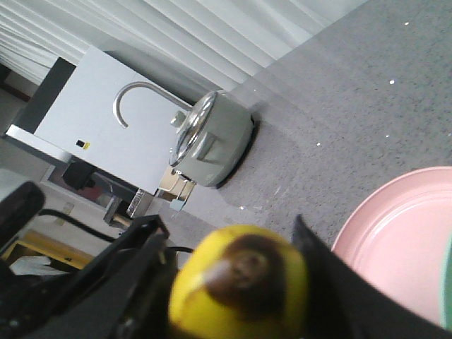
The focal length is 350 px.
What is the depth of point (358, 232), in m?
0.384
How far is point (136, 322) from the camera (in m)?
0.067
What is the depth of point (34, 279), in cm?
18.5
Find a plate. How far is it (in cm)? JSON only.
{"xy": [394, 240], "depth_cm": 35.3}
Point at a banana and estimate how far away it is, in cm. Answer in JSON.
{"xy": [241, 287], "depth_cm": 7.4}
